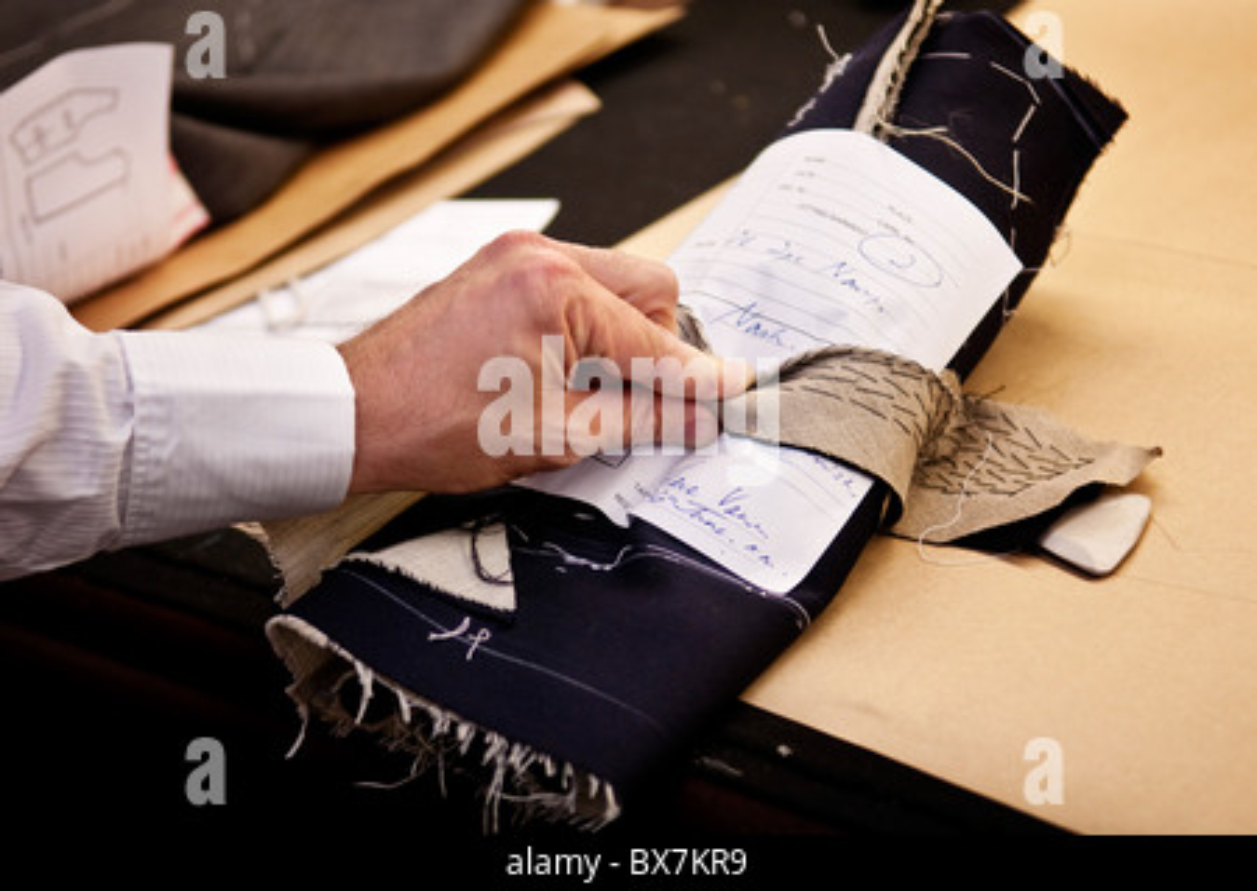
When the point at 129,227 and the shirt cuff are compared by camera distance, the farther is the point at 129,227.
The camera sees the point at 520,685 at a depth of 67.5 centimetres.
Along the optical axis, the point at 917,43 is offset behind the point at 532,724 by 15.7 centimetres.
